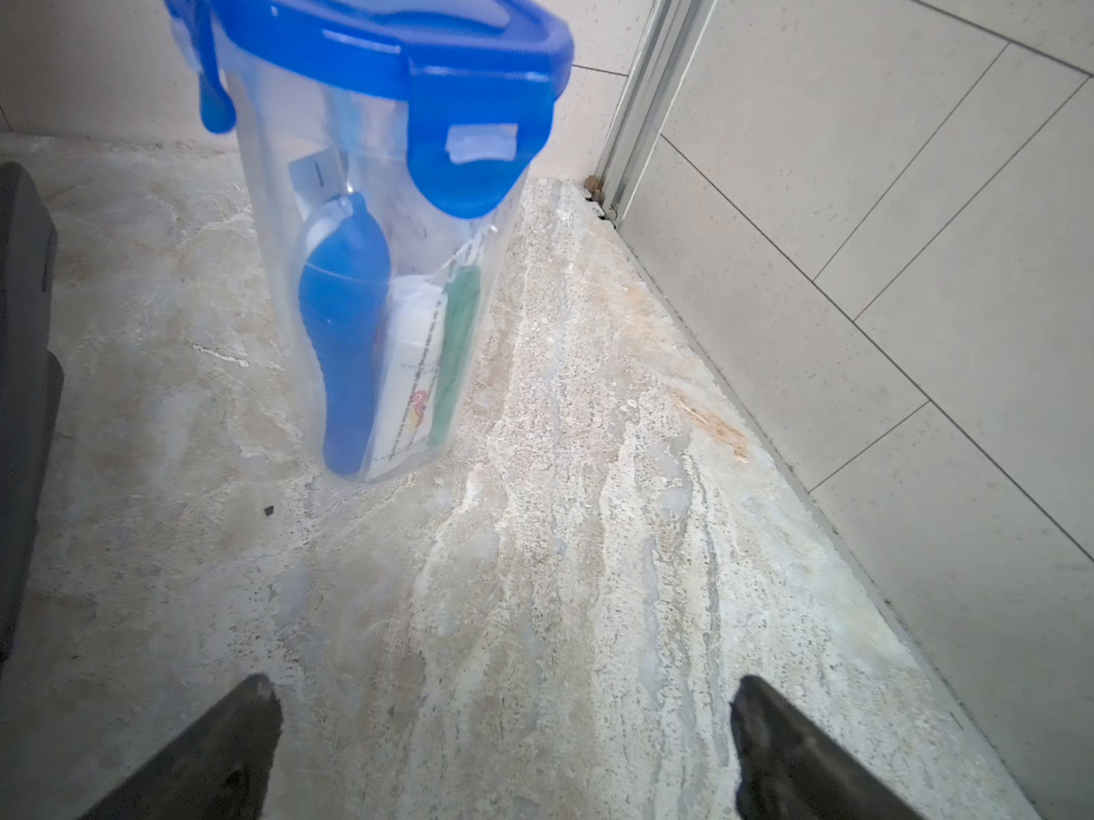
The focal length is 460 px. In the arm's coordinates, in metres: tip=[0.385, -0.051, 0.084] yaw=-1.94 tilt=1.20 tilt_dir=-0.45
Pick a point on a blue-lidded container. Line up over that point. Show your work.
Blue-lidded container: at (385, 99)
Spot straight below the gripper: (446, 763)
Error right in the image ≈ -0.033 m
Error up in the image ≈ 0.077 m
Image right, in the arm's axes = (cos(yaw), sin(yaw)) = (cos(-1.94), sin(-1.94)) = (-0.361, -0.933)
Image up, in the arm's axes = (-sin(yaw), cos(yaw)) = (0.933, -0.361)
Move = error right × image right + error up × image up = -0.033 × (-0.361, -0.933) + 0.077 × (0.933, -0.361) = (0.084, 0.003) m
Target = tip + move = (0.385, -0.051) + (0.084, 0.003) = (0.469, -0.048) m
Length of the move = √(0.084² + 0.003²) = 0.084 m
Lined up already (within 0.02 m)? 0.084 ≥ 0.02, so no
